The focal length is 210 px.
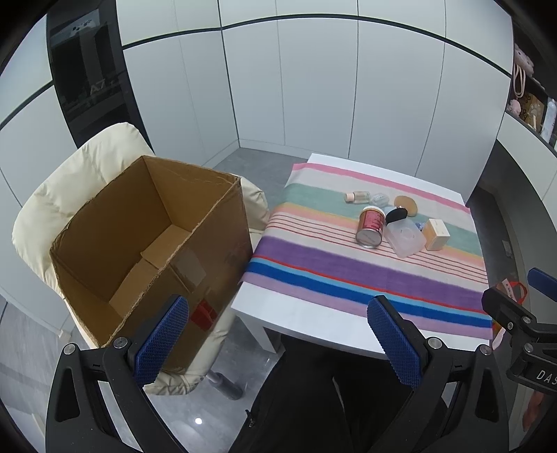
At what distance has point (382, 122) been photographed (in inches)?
39.85

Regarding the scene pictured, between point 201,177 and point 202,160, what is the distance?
1.179 m

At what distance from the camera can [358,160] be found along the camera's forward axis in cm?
129.0

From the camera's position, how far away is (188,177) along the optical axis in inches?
14.45

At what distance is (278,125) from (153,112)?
858mm

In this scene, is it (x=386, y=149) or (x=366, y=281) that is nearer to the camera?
(x=366, y=281)

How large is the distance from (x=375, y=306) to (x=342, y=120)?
1.327 m

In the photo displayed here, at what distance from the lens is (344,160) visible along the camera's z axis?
63.1 cm

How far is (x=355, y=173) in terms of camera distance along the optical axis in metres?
0.582

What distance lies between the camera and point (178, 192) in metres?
0.418

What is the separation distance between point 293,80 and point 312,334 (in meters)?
1.353

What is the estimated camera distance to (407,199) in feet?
1.570

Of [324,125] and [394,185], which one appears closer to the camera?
[394,185]

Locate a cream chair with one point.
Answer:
[69,195]

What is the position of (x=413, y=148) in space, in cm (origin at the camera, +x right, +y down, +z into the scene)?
(82.4, -52.3, 102.1)

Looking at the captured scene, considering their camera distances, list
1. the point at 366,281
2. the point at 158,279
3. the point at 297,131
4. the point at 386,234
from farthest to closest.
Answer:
the point at 297,131
the point at 386,234
the point at 366,281
the point at 158,279

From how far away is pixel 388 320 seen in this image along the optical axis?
0.082 m

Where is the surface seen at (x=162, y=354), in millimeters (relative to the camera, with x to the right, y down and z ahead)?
(-50, 52, 73)
